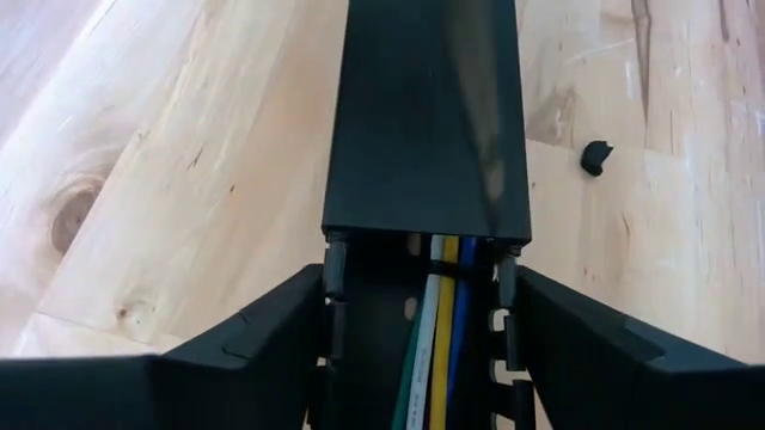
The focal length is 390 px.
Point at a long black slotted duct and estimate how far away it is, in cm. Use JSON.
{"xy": [426, 120], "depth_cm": 9.5}
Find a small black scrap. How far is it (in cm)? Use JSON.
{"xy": [594, 155], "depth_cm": 15.1}
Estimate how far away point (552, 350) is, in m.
0.082
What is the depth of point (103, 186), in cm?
14.4
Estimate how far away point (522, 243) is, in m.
0.090
